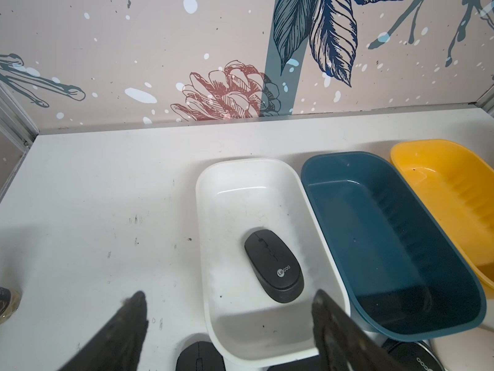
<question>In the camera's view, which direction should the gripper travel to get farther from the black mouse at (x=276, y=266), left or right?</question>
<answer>left</answer>
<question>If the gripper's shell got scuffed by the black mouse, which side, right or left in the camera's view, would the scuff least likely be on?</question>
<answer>left</answer>
